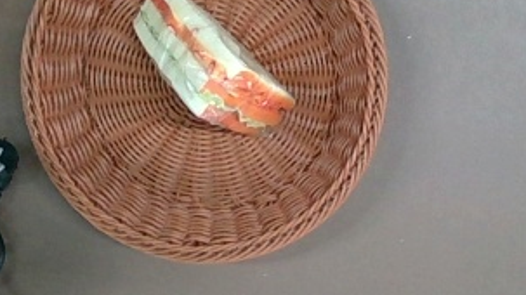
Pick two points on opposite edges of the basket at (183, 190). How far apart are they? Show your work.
Real size ≈ 28.9 cm
Edges: (23, 78), (386, 78)
Apparent size = 386 - 23 = 363 px
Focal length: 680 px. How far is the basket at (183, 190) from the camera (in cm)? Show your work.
Distance from the camera = focal length · real size / apparent size = 680 · 28.9 / 363 = 54.1 cm
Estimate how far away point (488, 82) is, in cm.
58.9
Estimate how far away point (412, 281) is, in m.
0.62
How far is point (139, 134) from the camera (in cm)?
58.3
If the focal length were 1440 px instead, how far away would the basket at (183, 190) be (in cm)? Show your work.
Distance from the camera = focal length · real size / apparent size = 1440 · 28.9 / 363 = 114.6 cm
